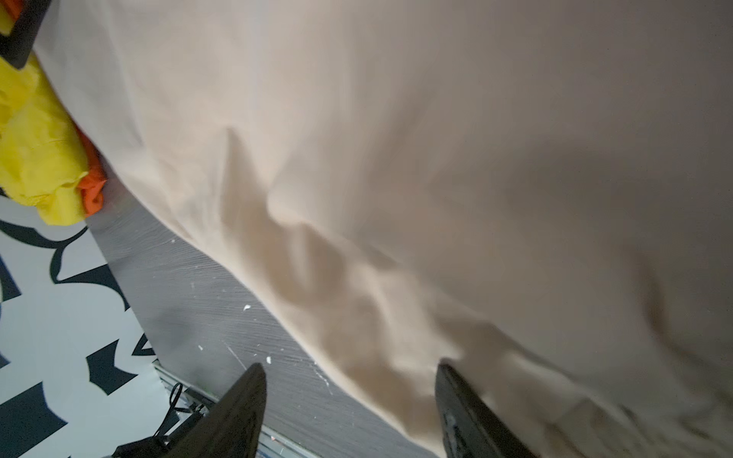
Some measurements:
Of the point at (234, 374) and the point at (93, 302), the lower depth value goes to the point at (234, 374).
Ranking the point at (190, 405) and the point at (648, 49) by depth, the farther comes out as the point at (190, 405).
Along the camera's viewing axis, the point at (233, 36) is 12.3 cm out.
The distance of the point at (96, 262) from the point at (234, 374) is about 51.5 cm.
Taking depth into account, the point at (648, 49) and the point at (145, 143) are 25.0 cm apart.
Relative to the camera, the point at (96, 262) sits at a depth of 59.9 cm.
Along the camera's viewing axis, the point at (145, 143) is 17.9 cm out.
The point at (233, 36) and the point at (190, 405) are 62.1 cm apart.
